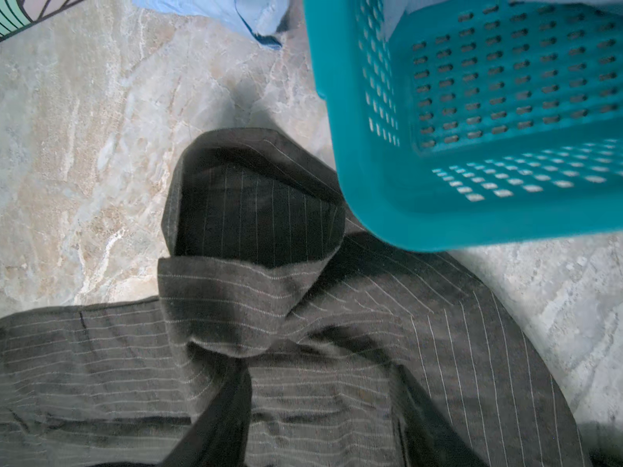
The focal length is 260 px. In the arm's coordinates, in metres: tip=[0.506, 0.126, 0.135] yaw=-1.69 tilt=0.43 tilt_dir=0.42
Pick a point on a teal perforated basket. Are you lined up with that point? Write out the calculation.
Teal perforated basket: at (500, 121)
Spot straight below the gripper: (348, 278)
Error right in the picture: about 0.100 m
Error up in the picture: about 0.109 m
Picture right, in the arm's axes = (cos(yaw), sin(yaw)) = (cos(-1.69), sin(-1.69)) = (-0.119, -0.993)
Picture up, in the arm's axes = (-sin(yaw), cos(yaw)) = (0.993, -0.119)
Move = error right * picture right + error up * picture up = 0.100 * (-0.119, -0.993) + 0.109 * (0.993, -0.119) = (0.096, -0.112) m
Goal = tip + move = (0.506, 0.126) + (0.096, -0.112) = (0.602, 0.014) m
Distance to move = sqrt(0.096^2 + (-0.112)^2) = 0.148 m
Lined up (within 0.02 m)? 0.148 >= 0.02, so no
